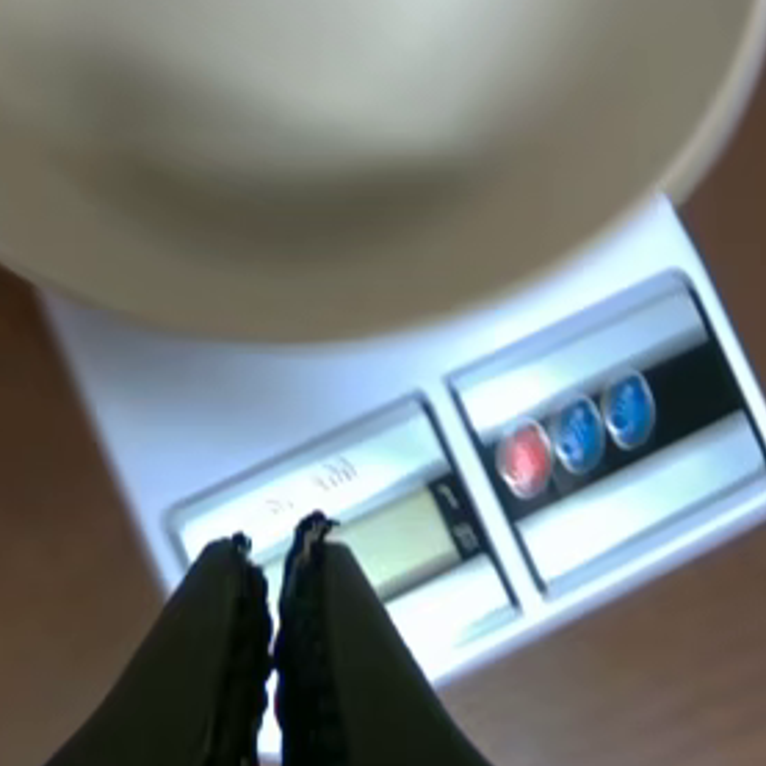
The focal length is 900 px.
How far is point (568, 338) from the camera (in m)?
0.217
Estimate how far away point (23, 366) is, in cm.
23.0
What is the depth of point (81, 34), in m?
0.205
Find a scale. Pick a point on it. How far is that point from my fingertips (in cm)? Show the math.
Where the fingertips would meet: at (272, 596), depth ≈ 9.5 cm
Scale: at (535, 443), depth ≈ 21.3 cm
Ahead = object depth - fingertip depth = 21.3 - 9.5 = 11.8 cm
Right of the fingertips ≈ 6.1 cm
Down from the fingertips ≈ 0.6 cm
Total distance = √(ahead² + right² + down²) = √(11.8² + 6.1² + 0.6²) = 13.3 cm
